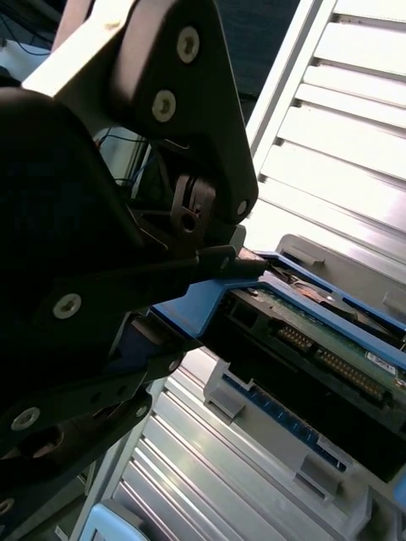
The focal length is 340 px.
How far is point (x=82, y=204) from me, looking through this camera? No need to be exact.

7 cm

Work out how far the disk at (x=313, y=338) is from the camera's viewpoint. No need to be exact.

13 cm

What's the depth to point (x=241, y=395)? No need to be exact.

36 cm

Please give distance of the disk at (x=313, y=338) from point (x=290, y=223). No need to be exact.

22 cm

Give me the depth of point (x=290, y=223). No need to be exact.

34 cm

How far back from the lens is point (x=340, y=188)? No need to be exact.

31 cm

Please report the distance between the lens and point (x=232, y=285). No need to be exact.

14 cm

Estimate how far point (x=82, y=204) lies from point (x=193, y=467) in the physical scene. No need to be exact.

41 cm

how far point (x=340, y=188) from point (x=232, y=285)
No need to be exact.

22 cm

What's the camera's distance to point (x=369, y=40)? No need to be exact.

30 cm

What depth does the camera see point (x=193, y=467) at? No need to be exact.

40 cm

